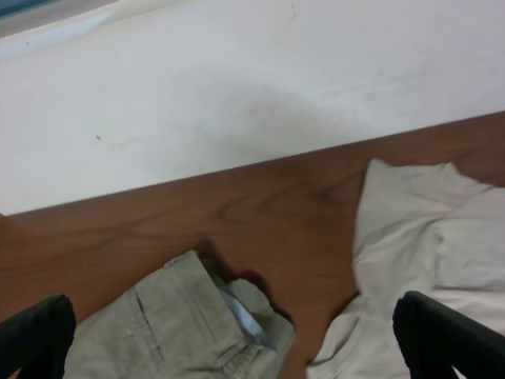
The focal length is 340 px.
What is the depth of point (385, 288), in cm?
52.1
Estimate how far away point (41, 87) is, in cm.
51.2
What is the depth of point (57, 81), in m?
0.505
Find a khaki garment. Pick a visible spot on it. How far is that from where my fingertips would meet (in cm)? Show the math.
Where the fingertips would meet: at (231, 310), depth ≈ 9.5 cm
Khaki garment: at (167, 333), depth ≈ 45.9 cm
Ahead = object depth - fingertip depth = 45.9 - 9.5 = 36.4 cm
Right of the fingertips ≈ -9.0 cm
Down from the fingertips ≈ 15.9 cm
Straight-line distance = √(ahead² + right² + down²) = √(36.4² + (-9.0)² + 15.9²) = 40.7 cm
